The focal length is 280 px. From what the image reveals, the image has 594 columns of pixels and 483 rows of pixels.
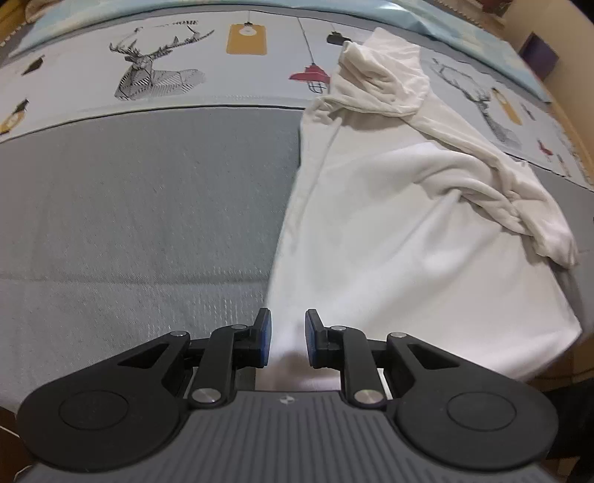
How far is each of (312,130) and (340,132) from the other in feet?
0.10

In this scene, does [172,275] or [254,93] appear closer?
[172,275]

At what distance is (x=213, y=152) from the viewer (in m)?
0.25

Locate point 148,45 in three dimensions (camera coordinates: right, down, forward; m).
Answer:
(-0.224, -0.323, 0.307)

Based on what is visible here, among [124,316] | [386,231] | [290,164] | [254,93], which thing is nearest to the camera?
[124,316]

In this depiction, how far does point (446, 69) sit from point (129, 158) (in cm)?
62.1

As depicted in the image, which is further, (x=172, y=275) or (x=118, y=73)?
(x=118, y=73)

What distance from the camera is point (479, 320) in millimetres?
216

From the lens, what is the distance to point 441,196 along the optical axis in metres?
0.25

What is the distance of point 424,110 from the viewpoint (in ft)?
1.02

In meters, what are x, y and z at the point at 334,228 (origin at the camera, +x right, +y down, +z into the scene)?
(0.037, -0.017, 0.222)

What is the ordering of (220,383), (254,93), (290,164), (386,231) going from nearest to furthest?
(220,383) < (386,231) < (290,164) < (254,93)

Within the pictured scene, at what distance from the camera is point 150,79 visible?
27.9 centimetres

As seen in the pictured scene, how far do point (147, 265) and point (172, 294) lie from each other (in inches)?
1.29

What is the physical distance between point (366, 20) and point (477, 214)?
0.53m

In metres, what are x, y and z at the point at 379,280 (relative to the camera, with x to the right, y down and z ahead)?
(0.071, 0.024, 0.208)

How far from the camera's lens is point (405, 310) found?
0.20 meters

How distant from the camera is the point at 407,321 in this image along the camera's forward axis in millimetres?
202

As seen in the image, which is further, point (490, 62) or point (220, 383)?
point (490, 62)

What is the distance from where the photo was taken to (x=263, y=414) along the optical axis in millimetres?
55

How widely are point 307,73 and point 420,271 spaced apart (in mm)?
297

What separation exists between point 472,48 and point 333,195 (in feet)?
2.73

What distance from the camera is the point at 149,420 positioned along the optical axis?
1.86 inches
